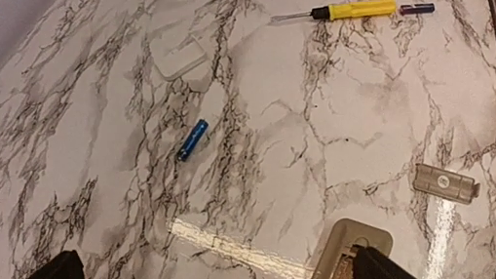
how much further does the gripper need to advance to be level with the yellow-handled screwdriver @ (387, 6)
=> Still 0.283 m.
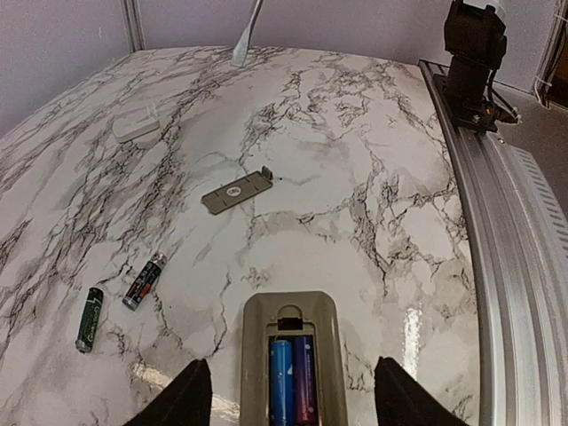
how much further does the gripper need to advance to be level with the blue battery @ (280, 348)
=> Still 0.031 m.
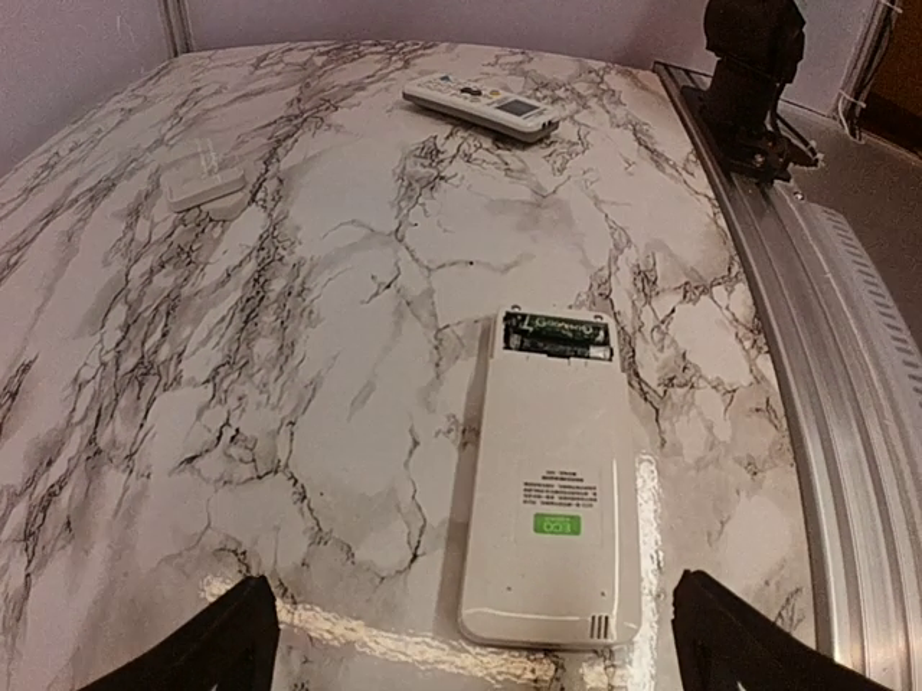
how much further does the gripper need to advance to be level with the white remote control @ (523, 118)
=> Still 0.298 m.
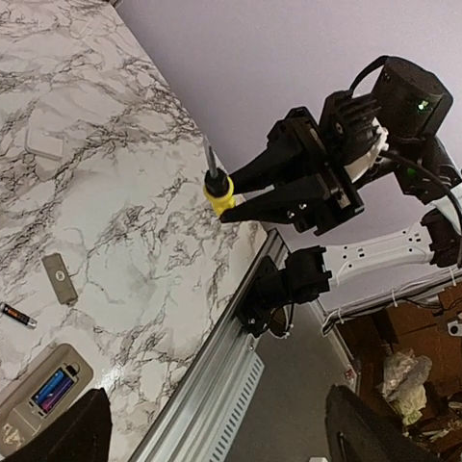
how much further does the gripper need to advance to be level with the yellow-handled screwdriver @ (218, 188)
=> Still 0.119 m.
